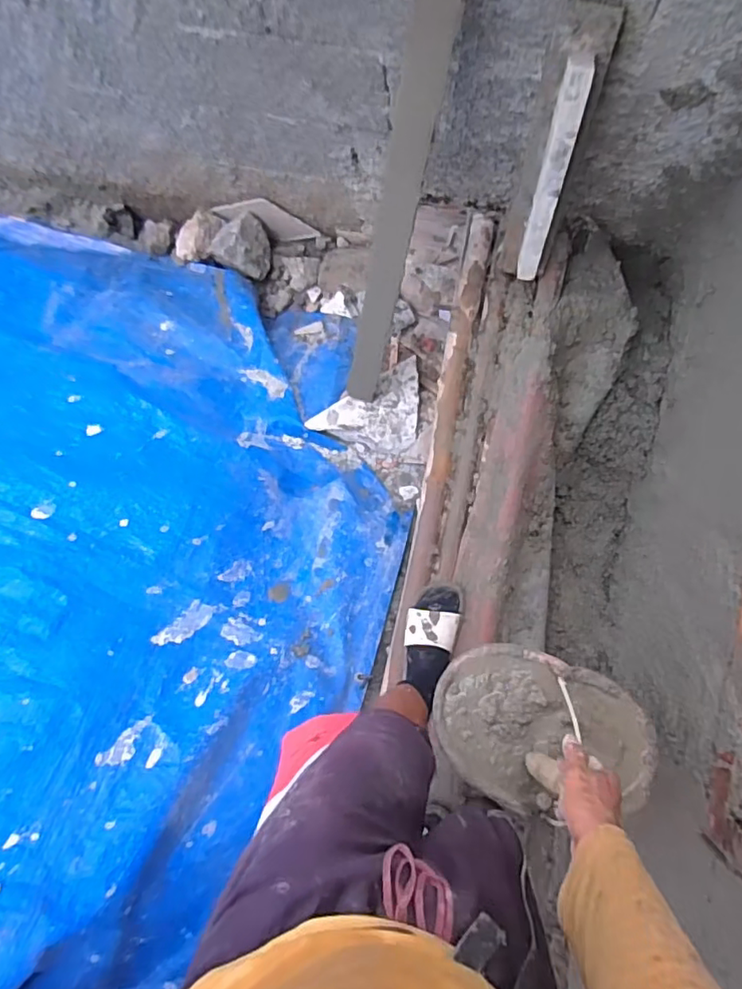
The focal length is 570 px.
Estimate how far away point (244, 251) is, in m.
1.546
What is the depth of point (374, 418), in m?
1.460
